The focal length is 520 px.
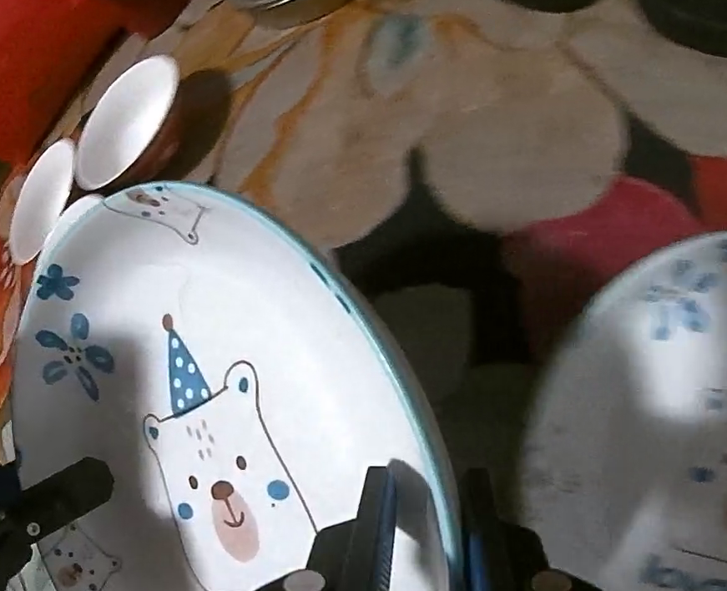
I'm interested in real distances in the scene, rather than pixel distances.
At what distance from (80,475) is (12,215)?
493 mm

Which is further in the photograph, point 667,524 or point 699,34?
point 699,34

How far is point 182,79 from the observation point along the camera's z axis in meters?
0.393

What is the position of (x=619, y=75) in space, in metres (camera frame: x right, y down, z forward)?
(0.132, -0.123, 0.232)

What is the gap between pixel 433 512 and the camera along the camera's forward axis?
0.341 feet

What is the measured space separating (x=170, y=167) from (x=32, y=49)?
0.258 metres

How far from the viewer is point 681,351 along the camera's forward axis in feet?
0.560

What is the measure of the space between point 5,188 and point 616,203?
67.0 cm

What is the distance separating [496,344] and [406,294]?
0.171 feet

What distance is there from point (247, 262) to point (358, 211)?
145 millimetres

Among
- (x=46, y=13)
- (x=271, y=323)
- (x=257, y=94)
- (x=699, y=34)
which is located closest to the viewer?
(x=271, y=323)

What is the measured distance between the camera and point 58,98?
478mm

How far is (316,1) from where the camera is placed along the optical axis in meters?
0.320

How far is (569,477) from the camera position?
0.559 ft

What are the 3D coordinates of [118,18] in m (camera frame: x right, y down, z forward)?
(-0.244, -0.277, 0.411)

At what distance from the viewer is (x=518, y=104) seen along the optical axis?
25.3 cm

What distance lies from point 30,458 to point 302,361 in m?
0.134

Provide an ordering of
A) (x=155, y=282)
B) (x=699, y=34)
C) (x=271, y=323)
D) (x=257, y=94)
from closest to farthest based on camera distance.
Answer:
(x=271, y=323), (x=155, y=282), (x=699, y=34), (x=257, y=94)

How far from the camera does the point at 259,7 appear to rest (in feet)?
1.064

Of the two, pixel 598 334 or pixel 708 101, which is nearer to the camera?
pixel 598 334

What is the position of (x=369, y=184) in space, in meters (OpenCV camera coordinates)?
(0.002, -0.062, 0.281)

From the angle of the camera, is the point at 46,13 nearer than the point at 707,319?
No

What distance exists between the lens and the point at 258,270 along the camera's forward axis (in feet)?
0.463
